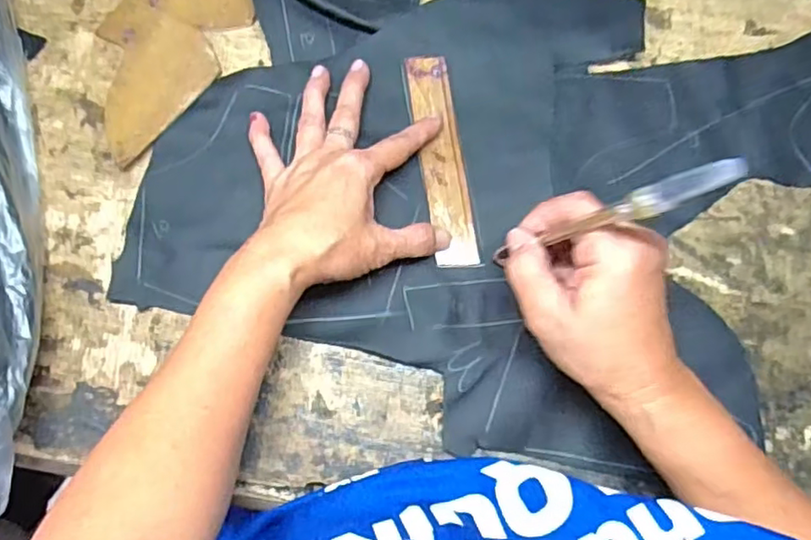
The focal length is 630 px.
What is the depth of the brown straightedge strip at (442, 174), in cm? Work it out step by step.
Edges: (422, 57), (460, 268)
True size across the view: about 13.3 cm
Size in the image = sqrt((460 - 422)^2 + (268 - 57)^2) = 214 px
Depth = focal length * true size / size in the image = 630 * 13.3 / 214 = 39.2 cm
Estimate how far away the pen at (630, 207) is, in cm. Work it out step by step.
Edges: (539, 243), (747, 165)
True size across the view: about 10.4 cm
Size in the image = sqrt((747 - 539)^2 + (243 - 165)^2) = 222 px
Depth = focal length * true size / size in the image = 630 * 10.4 / 222 = 29.5 cm
